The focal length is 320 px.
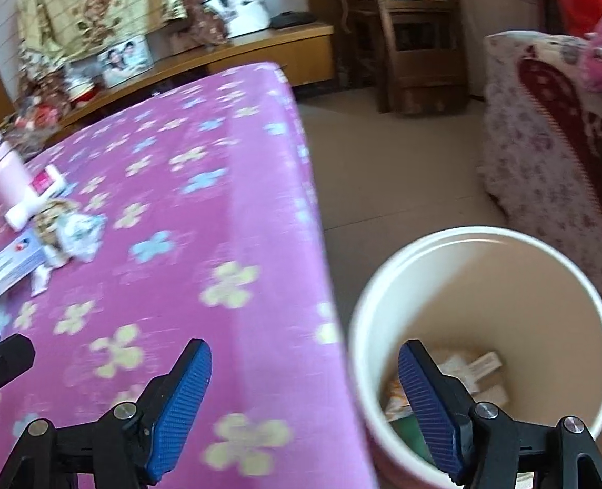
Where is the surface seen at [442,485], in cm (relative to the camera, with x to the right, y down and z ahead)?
(9.9, 16.5, 16.3)

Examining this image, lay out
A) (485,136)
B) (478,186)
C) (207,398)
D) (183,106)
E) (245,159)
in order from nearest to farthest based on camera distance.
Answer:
1. (207,398)
2. (245,159)
3. (183,106)
4. (485,136)
5. (478,186)

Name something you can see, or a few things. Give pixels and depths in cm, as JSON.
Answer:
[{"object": "bucket", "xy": [481, 357], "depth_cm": 40.0}]

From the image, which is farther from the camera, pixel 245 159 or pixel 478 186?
pixel 478 186

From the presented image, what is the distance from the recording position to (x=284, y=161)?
0.311 metres

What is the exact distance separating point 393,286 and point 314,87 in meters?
1.479

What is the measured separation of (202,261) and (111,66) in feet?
5.087

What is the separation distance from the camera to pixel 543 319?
0.296 metres

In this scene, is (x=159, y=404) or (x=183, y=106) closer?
(x=159, y=404)

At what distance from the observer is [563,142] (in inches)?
16.55

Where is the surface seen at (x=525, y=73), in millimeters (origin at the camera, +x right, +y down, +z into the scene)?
(408, -318, 427)

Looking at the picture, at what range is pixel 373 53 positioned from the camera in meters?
1.173

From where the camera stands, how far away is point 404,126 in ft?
3.924

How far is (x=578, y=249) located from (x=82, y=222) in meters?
0.750

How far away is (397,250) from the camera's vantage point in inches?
30.68

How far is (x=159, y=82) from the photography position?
1213 mm

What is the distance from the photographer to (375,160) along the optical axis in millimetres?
1061

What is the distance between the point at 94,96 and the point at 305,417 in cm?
166.6
